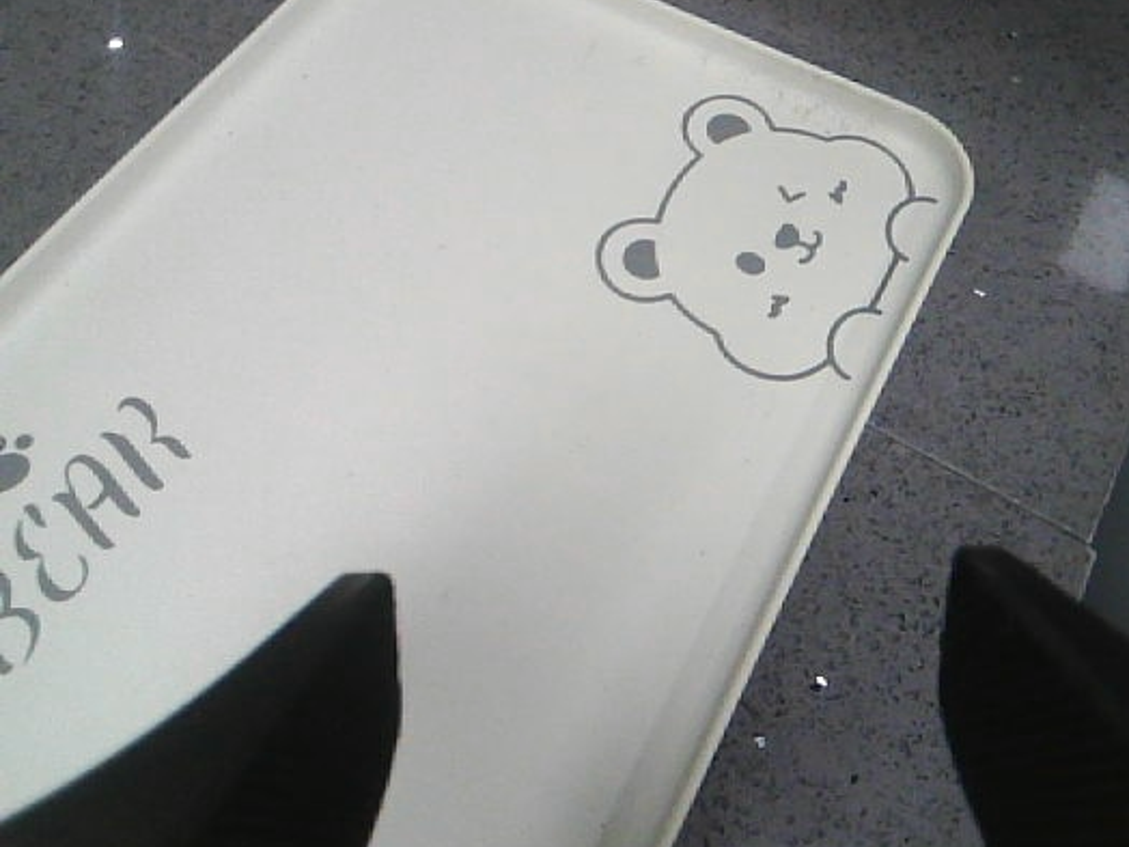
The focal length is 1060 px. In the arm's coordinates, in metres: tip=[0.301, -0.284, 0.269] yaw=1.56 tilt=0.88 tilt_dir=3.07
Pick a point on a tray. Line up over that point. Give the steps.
Tray: pixel (505, 294)
Going straight down, the gripper lands at: (594, 810)
Gap right in the image ~ -0.035 m
Gap up in the image ~ 0.164 m
Image right, in the arm's axes = (cos(yaw), sin(yaw)) = (cos(1.56), sin(1.56)) = (0.011, 1.000)
Image up, in the arm's axes = (-sin(yaw), cos(yaw)) = (-1.000, 0.011)
Move = gap right * image right + gap up * image up = -0.035 * (0.011, 1.000) + 0.164 * (-1.000, 0.011) = (-0.164, -0.033) m
New position = tip + move = (0.301, -0.284) + (-0.164, -0.033) = (0.137, -0.317) m
Distance to move = sqrt((-0.164)**2 + (-0.033)**2) = 0.167 m
Lined up to begin with (within 0.02 m)? 0.167 >= 0.02, so no
